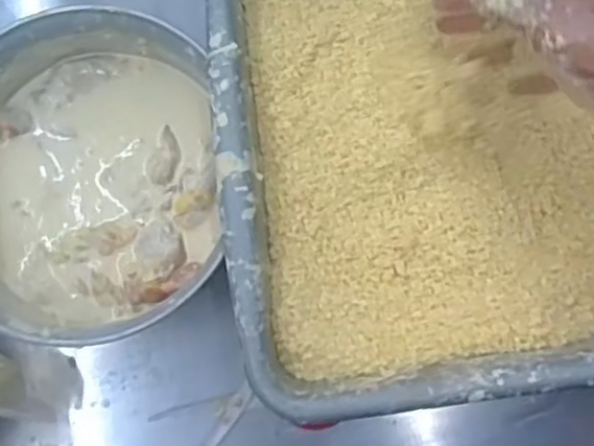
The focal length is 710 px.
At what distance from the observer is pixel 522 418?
23.57 inches

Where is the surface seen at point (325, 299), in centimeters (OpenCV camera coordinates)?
(1.9, 5.0, 49.5)

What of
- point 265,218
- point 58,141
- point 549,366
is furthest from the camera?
point 58,141

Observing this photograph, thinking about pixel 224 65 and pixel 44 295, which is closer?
pixel 224 65

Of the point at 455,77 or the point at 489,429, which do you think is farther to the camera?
the point at 489,429

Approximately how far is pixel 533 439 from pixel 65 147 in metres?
0.436

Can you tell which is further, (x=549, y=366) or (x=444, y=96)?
(x=444, y=96)

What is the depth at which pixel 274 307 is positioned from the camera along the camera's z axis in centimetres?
48.1

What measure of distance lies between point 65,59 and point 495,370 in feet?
1.300

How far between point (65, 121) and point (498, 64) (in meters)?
0.335

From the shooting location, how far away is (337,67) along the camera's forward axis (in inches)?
20.72

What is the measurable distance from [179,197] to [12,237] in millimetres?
133

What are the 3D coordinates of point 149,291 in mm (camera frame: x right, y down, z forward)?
(-109, 50, 537)

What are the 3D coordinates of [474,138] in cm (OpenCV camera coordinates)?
(13.2, -6.4, 52.8)

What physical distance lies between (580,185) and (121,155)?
35.5 centimetres

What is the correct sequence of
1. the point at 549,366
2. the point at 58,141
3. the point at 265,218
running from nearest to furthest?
the point at 549,366 < the point at 265,218 < the point at 58,141

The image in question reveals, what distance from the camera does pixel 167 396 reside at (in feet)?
1.966

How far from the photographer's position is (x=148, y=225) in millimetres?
547

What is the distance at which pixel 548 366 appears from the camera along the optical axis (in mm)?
454

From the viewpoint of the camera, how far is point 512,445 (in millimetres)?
597

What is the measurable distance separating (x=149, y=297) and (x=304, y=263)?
0.122 m

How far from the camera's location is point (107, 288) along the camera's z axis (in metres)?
0.546

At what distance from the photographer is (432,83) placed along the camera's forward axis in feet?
1.638
